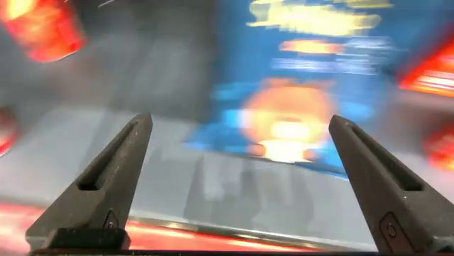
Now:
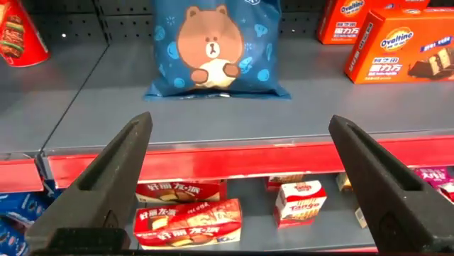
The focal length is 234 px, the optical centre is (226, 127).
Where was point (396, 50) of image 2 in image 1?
out of view
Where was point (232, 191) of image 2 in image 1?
hidden
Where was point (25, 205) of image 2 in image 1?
hidden
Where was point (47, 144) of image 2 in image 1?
hidden
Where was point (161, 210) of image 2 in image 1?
hidden
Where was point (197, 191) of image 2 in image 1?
hidden
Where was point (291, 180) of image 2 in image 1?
hidden
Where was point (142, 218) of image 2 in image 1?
hidden
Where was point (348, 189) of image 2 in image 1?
hidden
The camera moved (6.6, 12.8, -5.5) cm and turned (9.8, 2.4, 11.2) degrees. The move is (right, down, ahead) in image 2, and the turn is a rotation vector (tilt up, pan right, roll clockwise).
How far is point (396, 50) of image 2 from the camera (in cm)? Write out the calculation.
Match in image 1: out of view, so can't triangulate
Estimated depth ≈ 33.4 cm
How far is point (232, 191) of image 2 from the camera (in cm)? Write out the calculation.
Match in image 1: hidden, so can't triangulate
Estimated depth ≈ 68.0 cm
